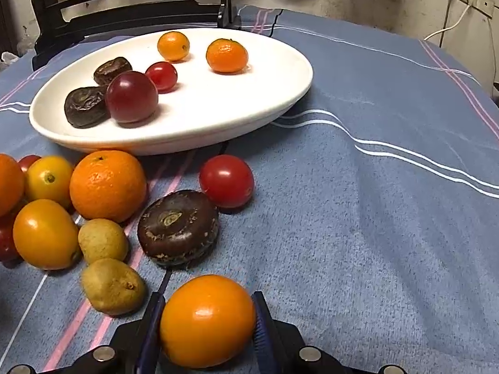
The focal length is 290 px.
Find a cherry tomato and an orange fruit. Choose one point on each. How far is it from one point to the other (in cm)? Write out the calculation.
Cherry tomato: at (225, 176), depth ≈ 14.9 cm
Orange fruit: at (207, 323), depth ≈ 9.3 cm
Offset across the image ≈ 6.0 cm
Depth offset = 14.9 - 9.3 = 5.6 cm
Distance = √(offset across the image² + depth offset²) = √(6.0² + 5.6²) = 8.2 cm
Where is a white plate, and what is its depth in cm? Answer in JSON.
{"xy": [210, 107], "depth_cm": 22.2}
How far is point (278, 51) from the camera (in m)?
0.251
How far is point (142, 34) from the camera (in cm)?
40.9
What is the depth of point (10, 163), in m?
0.136
